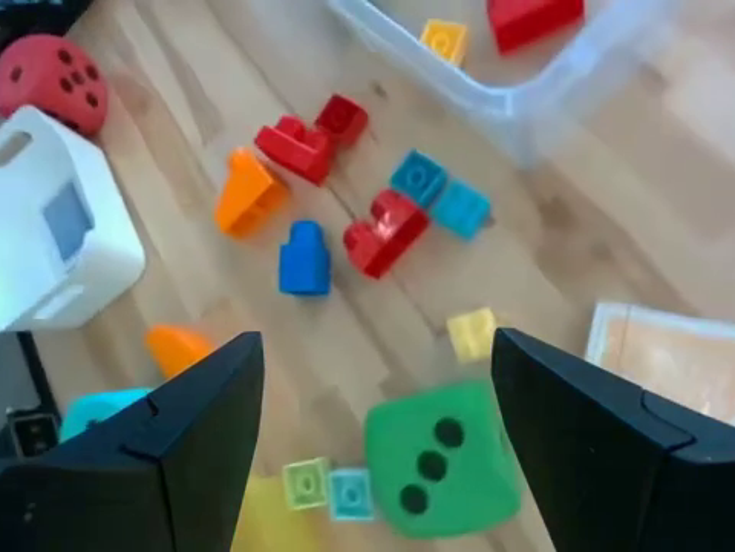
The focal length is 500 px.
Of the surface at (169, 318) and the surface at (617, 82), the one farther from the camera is the surface at (169, 318).
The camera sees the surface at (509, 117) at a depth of 24 cm.
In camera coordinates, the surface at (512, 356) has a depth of 10 cm.
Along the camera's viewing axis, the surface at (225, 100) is 48 cm out.
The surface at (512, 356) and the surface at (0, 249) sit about 57 cm from each other.
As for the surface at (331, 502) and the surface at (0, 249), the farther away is the surface at (0, 249).
